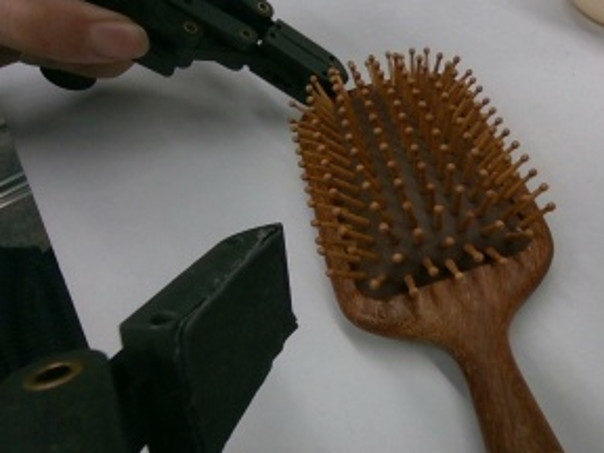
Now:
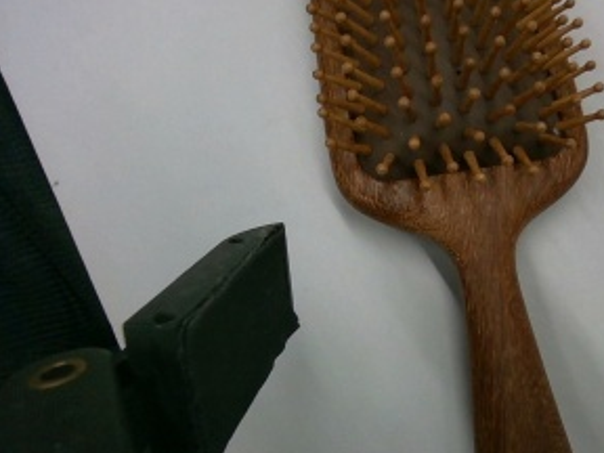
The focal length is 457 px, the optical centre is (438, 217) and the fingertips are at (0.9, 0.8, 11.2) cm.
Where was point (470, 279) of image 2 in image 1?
[471, 371]
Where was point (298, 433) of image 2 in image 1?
out of view
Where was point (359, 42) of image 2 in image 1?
[345, 193]
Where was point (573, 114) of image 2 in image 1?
[531, 212]
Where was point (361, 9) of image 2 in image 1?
[344, 169]
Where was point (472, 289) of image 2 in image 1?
[475, 379]
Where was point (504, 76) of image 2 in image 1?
[460, 191]
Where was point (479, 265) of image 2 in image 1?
[476, 356]
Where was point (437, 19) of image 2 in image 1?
[402, 164]
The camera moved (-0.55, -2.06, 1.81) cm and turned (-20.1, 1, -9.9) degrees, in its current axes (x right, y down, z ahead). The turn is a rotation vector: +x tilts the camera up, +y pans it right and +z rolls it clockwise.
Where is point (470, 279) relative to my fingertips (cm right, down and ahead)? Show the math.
In image 1: (471, 371)
Lens distortion: small
With the camera's turn undone = (471, 371) rotated by (20.1, -1, 9.9) degrees = (449, 208)
Shift in y = 208 - 279 = -71 px
Pixels from centre = 208 - 217 = -9 px
Depth = (focal length × move down - pixels from centre × move ahead) / shift = (457 × (-2.06) - (-9) × 1.81) / (-71) = (-941.42 - (-16.29)) / (-71) = -925.13 / (-71) = 13.0 cm
Right of the camera = (x - centre x) × depth / focal length = (470 - 438) × 13.0 / 457 = 0.9 cm
Down from the camera = (y - centre y) × depth / focal length = (279 - 217) × 13.0 / 457 = 1.8 cm
Offset = (right, down, depth) - fingertips = (0.9, 1.8, 13.0) - (0.9, 0.8, 11.2) = (0.0, 1.0, 1.8) cm
Would the fingertips close on that exact spot? maybe
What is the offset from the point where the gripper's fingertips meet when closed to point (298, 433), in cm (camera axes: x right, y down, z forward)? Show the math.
In image 1: out of view, so can't triangulate
Depth by eye ≈ 13.1 cm
Right of the camera = (x - centre x) × depth / focal length = (298 - 438) × 13.1 / 457 = -4.0 cm
Down from the camera = (y - centre y) × depth / focal length = (433 - 217) × 13.1 / 457 = 6.2 cm
Offset = (right, down, depth) - fingertips = (-4.0, 6.2, 13.1) - (0.9, 0.8, 11.2) = (-4.9, 5.4, 1.9) cm
Would the fingertips close on that exact spot? no
